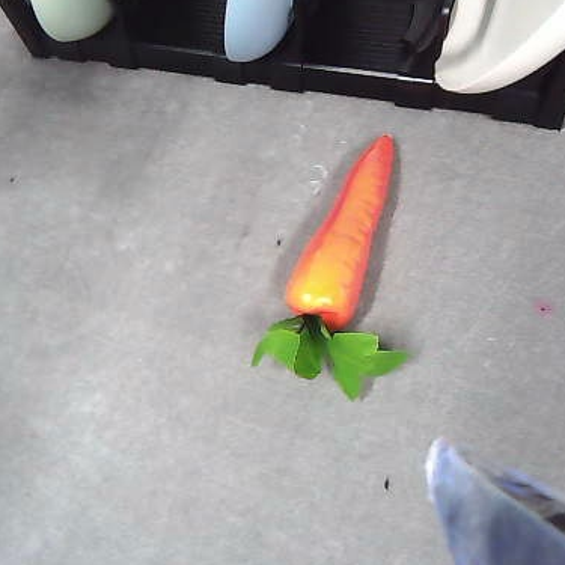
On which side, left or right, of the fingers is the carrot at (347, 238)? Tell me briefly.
right
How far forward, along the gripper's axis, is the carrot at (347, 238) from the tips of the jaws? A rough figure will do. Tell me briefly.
27 centimeters more.
